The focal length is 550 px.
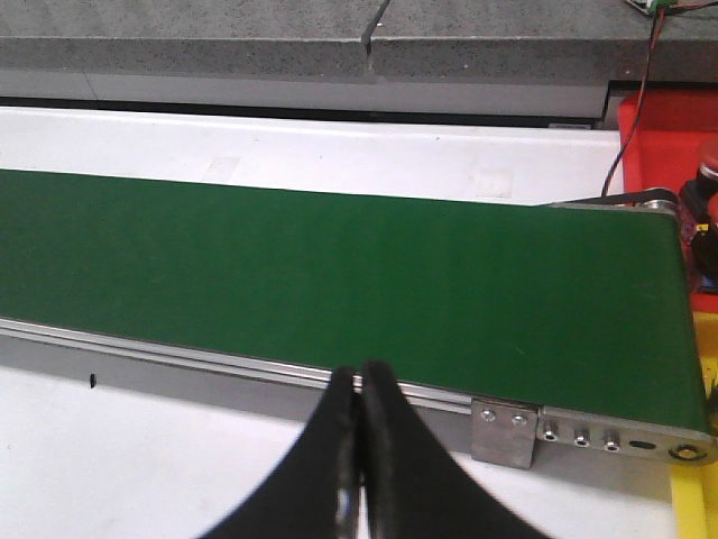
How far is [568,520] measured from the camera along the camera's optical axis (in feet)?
1.01

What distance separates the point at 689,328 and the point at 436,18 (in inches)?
14.29

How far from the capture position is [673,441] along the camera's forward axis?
25.9cm

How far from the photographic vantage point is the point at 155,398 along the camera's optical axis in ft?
1.31

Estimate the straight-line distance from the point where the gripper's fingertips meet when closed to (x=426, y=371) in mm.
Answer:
190

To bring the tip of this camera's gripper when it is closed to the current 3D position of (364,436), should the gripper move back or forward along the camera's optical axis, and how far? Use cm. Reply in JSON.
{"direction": "back", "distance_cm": 2.7}

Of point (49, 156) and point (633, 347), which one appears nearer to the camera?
point (633, 347)

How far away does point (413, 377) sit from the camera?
29.9 cm

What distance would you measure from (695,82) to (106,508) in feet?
1.82

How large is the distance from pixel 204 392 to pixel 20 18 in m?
0.57

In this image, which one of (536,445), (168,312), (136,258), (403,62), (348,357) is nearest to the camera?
(348,357)

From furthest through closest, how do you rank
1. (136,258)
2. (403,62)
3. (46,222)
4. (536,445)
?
(403,62)
(46,222)
(136,258)
(536,445)

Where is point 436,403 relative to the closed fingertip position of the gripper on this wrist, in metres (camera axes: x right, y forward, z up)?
(0.041, 0.181, -0.047)

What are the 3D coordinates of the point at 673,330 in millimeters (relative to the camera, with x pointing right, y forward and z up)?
(169, 296, -39)

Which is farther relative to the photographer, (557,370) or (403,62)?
(403,62)

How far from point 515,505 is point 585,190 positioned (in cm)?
27.9

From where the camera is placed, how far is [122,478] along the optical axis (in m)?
0.36

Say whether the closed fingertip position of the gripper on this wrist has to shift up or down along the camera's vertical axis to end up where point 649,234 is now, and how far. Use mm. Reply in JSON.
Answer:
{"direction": "up", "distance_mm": 46}

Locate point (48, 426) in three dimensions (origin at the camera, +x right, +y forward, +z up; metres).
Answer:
(-0.217, 0.394, -0.120)

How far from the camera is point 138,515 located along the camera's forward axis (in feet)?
1.12

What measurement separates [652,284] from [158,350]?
29.5 centimetres

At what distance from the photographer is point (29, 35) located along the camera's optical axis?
642 mm

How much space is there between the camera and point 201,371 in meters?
0.35

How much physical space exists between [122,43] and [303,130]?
218 mm

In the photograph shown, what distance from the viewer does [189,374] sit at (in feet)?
1.34

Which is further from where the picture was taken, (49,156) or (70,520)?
(49,156)

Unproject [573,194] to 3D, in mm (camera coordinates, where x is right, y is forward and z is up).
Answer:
(187, 477, 53)
